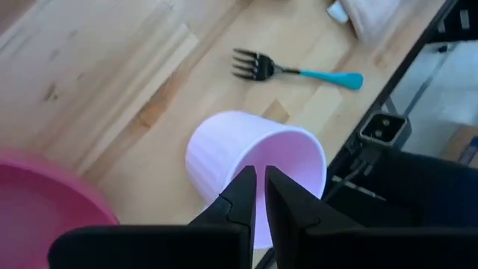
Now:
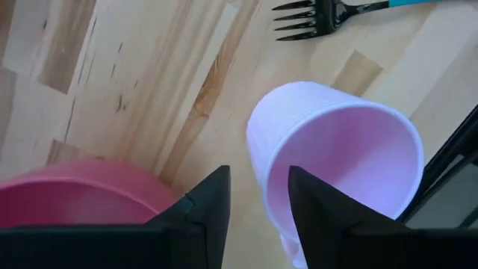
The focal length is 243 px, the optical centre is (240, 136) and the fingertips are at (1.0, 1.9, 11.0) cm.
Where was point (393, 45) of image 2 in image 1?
[297, 101]
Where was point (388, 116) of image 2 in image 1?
[309, 141]
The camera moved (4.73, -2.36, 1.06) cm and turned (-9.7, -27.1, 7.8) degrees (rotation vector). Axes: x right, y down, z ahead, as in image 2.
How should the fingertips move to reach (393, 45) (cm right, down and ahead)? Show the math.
Match in image 1: (297, 101)
Lens distortion: small
Without the rotation = (297, 101) rotated by (9.7, 27.1, -7.8) degrees = (442, 21)
Disparity in x = 442 − 393 = 49 px
Pixels from centre = 442 − 240 = 202 px
Depth = (focal length × move right − pixels from centre × move ahead) / disparity = (243 × 4.73 − 202 × 1.06) / 49 = (1149.39 − 214.12) / 49 = 935.27 / 49 = 19.1 cm
Right of the camera ≈ 12.2 cm
Down from the camera ≈ -7.2 cm
Offset = (right, down, depth) − fingertips = (12.2, -7.2, 19.1) − (1.0, 1.9, 11.0) = (11.2, -9.1, 8.1) cm
Between the fingers? no
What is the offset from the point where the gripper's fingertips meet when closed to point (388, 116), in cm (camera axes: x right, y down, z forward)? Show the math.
Match in image 1: (309, 141)
Lens distortion: small
Without the rotation = (309, 141) rotated by (9.7, 27.1, -7.8) degrees = (466, 71)
Disparity in x = 466 − 388 = 78 px
Pixels from centre = 466 − 240 = 226 px
Depth = (focal length × move right − pixels from centre × move ahead) / disparity = (243 × 4.73 − 226 × 1.06) / 78 = (1149.39 − 239.56) / 78 = 909.83 / 78 = 11.7 cm
Right of the camera = (x − centre x) × depth / focal length = (388 − 240) × 11.7 / 243 = 7.1 cm
Down from the camera = (y − centre y) × depth / focal length = (116 − 136) × 11.7 / 243 = -1.0 cm
Offset = (right, down, depth) − fingertips = (7.1, -1.0, 11.7) − (1.0, 1.9, 11.0) = (6.1, -2.9, 0.7) cm
Between the fingers? no
